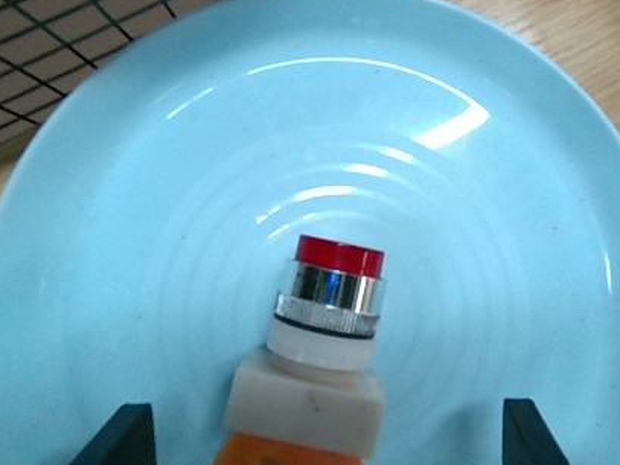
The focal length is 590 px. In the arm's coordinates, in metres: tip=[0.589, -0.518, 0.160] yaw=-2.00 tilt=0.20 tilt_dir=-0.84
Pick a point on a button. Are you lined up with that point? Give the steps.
Button: at (319, 375)
Spot straight below the gripper: (331, 414)
Offset right in the image ≈ -0.003 m
Offset up in the image ≈ 0.011 m
Image right, in the arm's axes = (cos(yaw), sin(yaw)) = (cos(-2.00), sin(-2.00)) = (-0.416, -0.909)
Image up, in the arm's axes = (-sin(yaw), cos(yaw)) = (0.909, -0.416)
Move = offset right × image right + offset up × image up = -0.003 × (-0.416, -0.909) + 0.011 × (0.909, -0.416) = (0.011, -0.002) m
Target = tip + move = (0.589, -0.518) + (0.011, -0.002) = (0.600, -0.520) m
Distance to move = √(0.011² + (-0.002)²) = 0.011 m
Lined up (within 0.02 m)? 0.011 < 0.02, so yes
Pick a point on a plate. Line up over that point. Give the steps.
Plate: at (90, 276)
Spot straight below the gripper: (331, 414)
Offset right in the image ≈ -0.069 m
Offset up in the image ≈ 0.039 m
Image right, in the arm's axes = (cos(yaw), sin(yaw)) = (cos(-2.00), sin(-2.00)) = (-0.416, -0.909)
Image up, in the arm's axes = (-sin(yaw), cos(yaw)) = (0.909, -0.416)
Move = offset right × image right + offset up × image up = -0.069 × (-0.416, -0.909) + 0.039 × (0.909, -0.416) = (0.064, 0.046) m
Target = tip + move = (0.589, -0.518) + (0.064, 0.046) = (0.653, -0.472) m
Distance to move = √(0.064² + 0.046²) = 0.079 m
Lined up already (within 0.02 m)? 0.079 ≥ 0.02, so no
